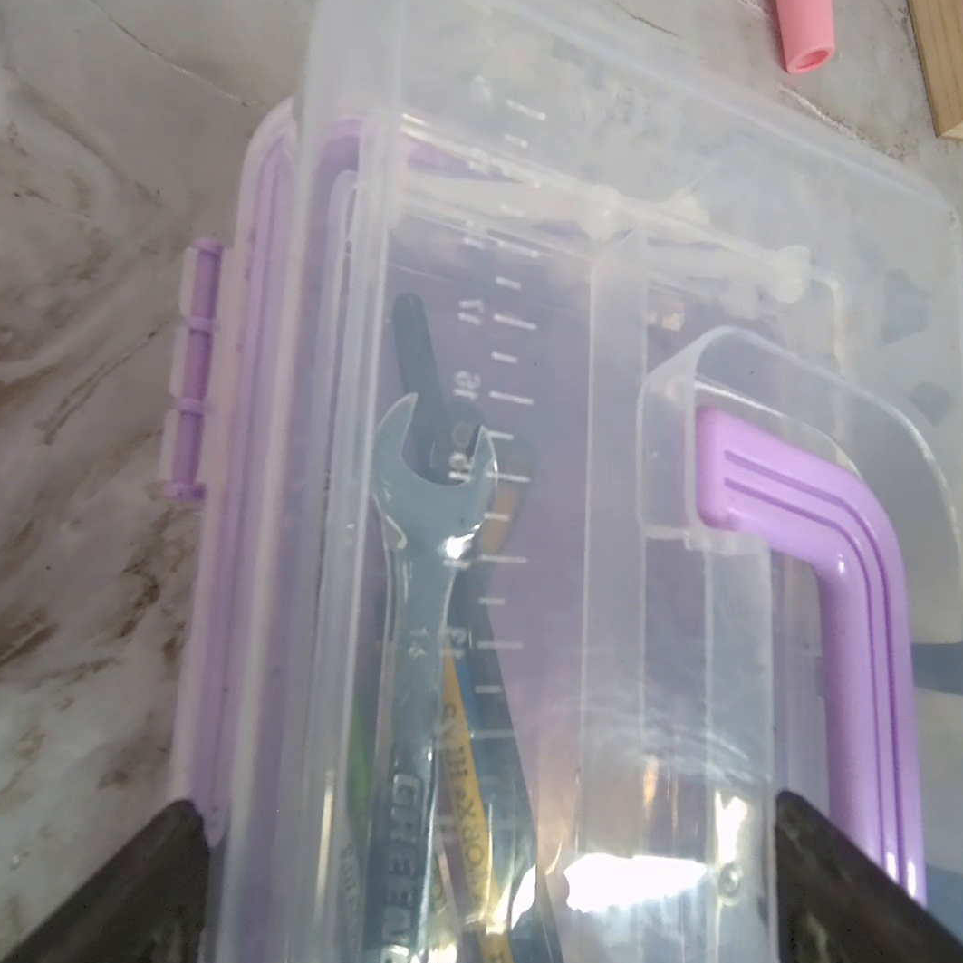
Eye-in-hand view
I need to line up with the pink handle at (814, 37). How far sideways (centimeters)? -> 15.9 cm right
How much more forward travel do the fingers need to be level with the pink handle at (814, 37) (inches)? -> Approximately 11.5 in
